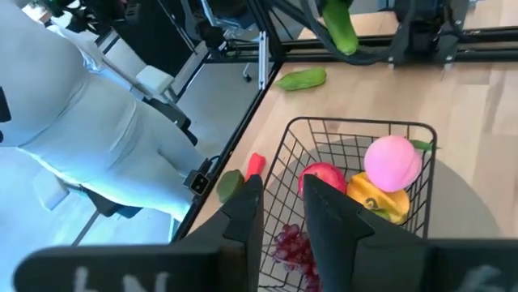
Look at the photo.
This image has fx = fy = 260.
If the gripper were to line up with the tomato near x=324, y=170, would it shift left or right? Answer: Right.
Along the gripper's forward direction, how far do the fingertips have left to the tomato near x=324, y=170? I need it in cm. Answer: 30.0 cm.
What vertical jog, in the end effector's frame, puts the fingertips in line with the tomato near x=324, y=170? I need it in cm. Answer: 13.9 cm down.
